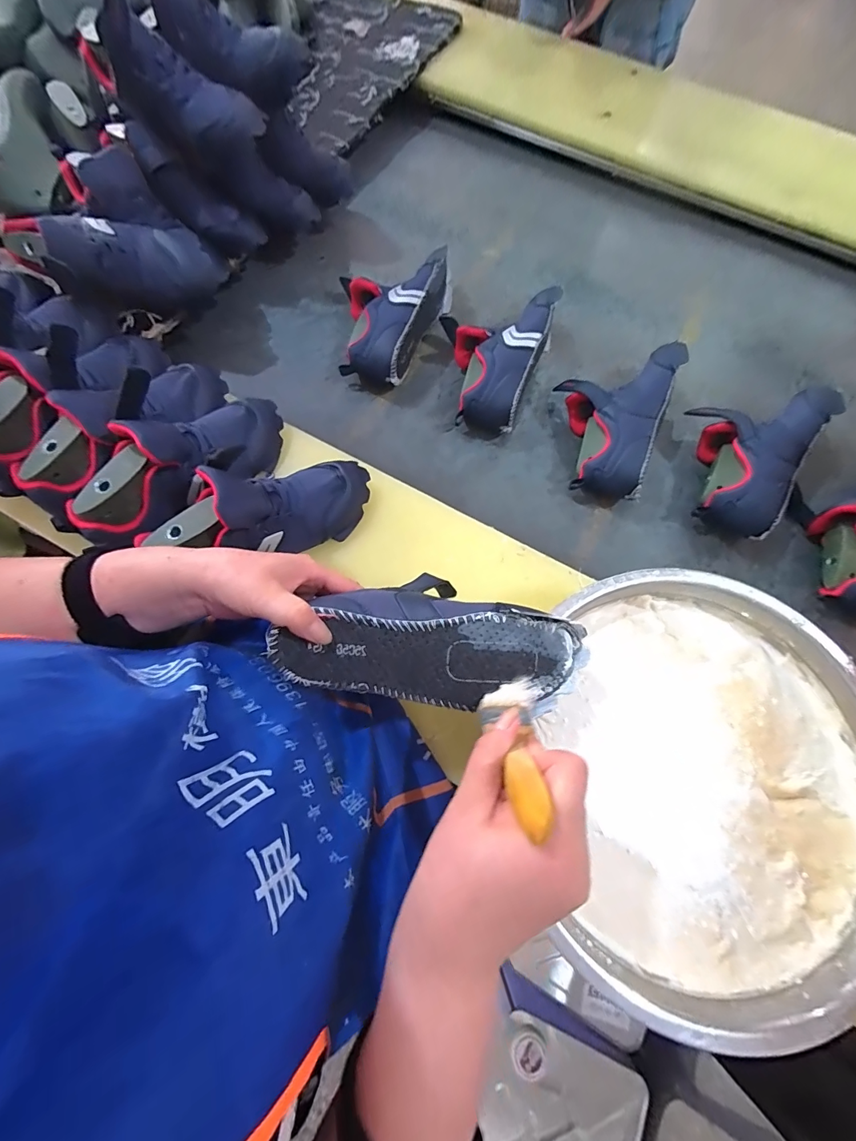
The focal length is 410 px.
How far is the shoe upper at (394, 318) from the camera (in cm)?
60.5
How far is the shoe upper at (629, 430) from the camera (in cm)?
56.5
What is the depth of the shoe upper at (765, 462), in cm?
55.3
